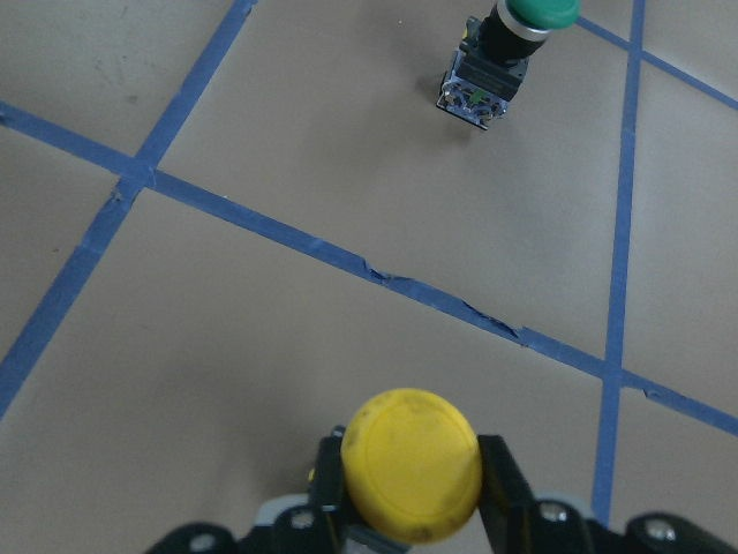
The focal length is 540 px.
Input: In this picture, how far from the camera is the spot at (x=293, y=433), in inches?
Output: 8.2 inches.
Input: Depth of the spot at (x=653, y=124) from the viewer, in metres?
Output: 0.343 metres.
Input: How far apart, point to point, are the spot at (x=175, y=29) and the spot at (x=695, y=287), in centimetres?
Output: 30.8 centimetres.
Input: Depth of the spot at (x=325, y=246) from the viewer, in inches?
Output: 9.6 inches.
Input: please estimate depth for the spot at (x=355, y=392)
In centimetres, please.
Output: 22.2 centimetres.
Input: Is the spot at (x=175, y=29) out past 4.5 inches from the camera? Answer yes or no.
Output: Yes.
